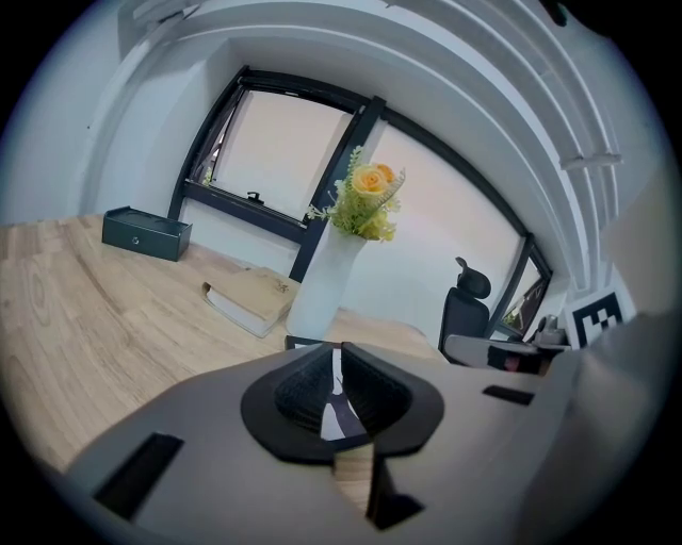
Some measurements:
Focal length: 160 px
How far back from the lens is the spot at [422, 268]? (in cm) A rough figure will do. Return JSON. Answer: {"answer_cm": 95}
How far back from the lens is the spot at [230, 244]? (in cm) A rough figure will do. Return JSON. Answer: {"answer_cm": 83}
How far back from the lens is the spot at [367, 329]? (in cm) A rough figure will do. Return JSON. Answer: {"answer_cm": 47}
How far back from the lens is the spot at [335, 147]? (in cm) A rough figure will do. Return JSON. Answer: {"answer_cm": 77}
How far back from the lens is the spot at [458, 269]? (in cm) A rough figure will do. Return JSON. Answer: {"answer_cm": 97}
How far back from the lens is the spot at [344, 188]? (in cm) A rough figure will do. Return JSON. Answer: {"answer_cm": 19}
